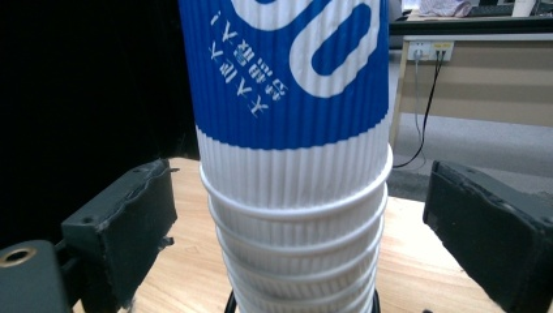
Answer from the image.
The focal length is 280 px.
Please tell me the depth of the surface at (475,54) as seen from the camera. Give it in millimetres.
Looks like 1164 millimetres.

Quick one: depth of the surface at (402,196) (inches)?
Roughly 55.1 inches.

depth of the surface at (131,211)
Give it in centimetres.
It's roughly 7.2 centimetres from the lens.

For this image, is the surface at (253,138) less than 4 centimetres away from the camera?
No.

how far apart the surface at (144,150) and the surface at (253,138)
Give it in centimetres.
Looks like 139.3 centimetres.

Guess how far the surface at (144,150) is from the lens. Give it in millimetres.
About 1324 millimetres from the camera.

